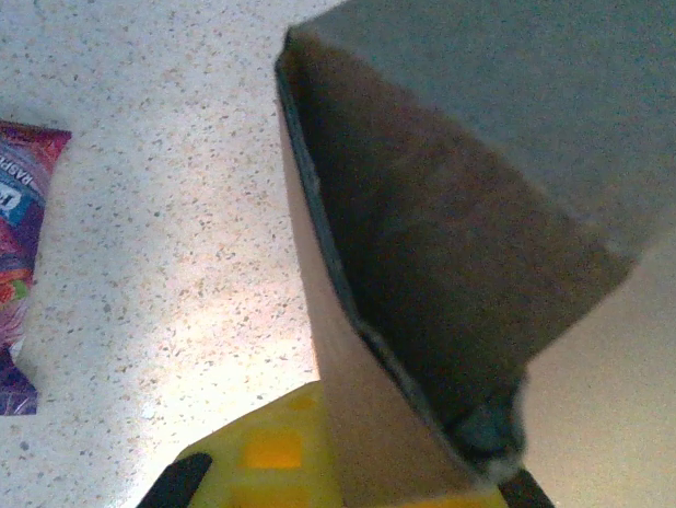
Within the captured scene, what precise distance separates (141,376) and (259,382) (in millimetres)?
78

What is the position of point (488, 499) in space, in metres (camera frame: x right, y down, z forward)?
(0.019, 0.031, 0.052)

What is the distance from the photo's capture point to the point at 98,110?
0.243 meters

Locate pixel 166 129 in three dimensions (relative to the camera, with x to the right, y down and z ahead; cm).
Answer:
(-10.5, -7.6, 26.1)

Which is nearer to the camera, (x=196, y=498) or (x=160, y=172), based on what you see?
(x=196, y=498)

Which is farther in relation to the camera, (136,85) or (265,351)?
(265,351)

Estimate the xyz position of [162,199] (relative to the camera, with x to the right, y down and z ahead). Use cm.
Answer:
(-10.8, -3.3, 26.3)

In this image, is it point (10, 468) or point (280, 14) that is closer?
point (10, 468)

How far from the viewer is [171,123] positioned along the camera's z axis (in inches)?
10.31

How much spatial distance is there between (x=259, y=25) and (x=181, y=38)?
0.054 metres

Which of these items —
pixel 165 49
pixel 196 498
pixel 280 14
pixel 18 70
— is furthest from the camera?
pixel 280 14

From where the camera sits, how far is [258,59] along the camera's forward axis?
0.936 feet

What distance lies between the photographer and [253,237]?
29.2 centimetres

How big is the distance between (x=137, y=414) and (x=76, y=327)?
6.6 cm

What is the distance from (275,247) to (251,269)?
0.075 feet

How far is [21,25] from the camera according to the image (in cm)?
22.4

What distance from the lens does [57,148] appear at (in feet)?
0.728

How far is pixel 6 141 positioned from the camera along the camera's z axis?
0.203m

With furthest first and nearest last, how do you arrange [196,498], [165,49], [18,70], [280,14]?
1. [280,14]
2. [165,49]
3. [18,70]
4. [196,498]

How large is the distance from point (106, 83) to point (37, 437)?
205 mm

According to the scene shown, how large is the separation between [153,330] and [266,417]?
8.56 inches

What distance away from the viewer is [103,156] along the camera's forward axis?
0.807 ft

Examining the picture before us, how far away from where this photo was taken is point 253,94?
285 millimetres
